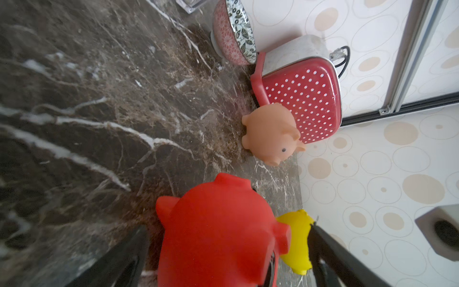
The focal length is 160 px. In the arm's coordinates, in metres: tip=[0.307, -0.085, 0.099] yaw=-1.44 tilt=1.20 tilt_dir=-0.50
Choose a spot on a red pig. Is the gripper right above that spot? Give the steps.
Red pig: at (219, 230)
Going straight down, the gripper lands at: (199, 232)
Error right in the image ≈ 0.006 m
Error up in the image ≈ 0.001 m
Image right, in the arm's axes = (cos(yaw), sin(yaw)) = (cos(-1.44), sin(-1.44)) = (0.130, -0.991)
Image up, in the arm's axes = (-sin(yaw), cos(yaw)) = (0.991, 0.130)
Move = error right × image right + error up × image up = 0.006 × (0.130, -0.991) + 0.001 × (0.991, 0.130) = (0.002, -0.006) m
New position = tip + move = (0.307, -0.085) + (0.002, -0.006) = (0.309, -0.091) m
Distance to move = √(0.002² + (-0.006)²) = 0.006 m
Lined up (within 0.02 m)? 0.006 < 0.02, so yes
